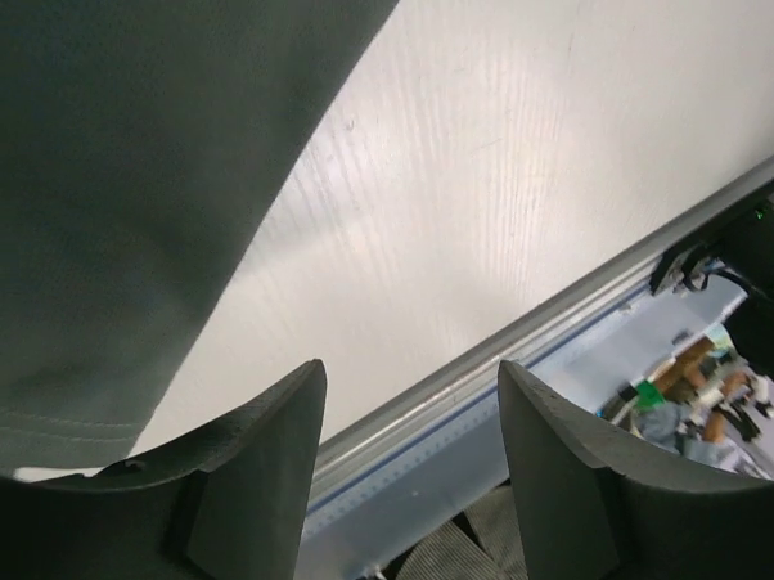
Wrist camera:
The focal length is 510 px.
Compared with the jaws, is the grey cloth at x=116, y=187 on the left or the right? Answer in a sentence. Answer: The side of the gripper that the grey cloth at x=116, y=187 is on is the left.
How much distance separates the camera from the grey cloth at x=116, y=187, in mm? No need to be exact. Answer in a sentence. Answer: Seen from the camera, the grey cloth at x=116, y=187 lies at a depth of 114mm.
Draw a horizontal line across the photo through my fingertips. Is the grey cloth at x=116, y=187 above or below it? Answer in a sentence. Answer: In the photo, the grey cloth at x=116, y=187 is above the fingertips.
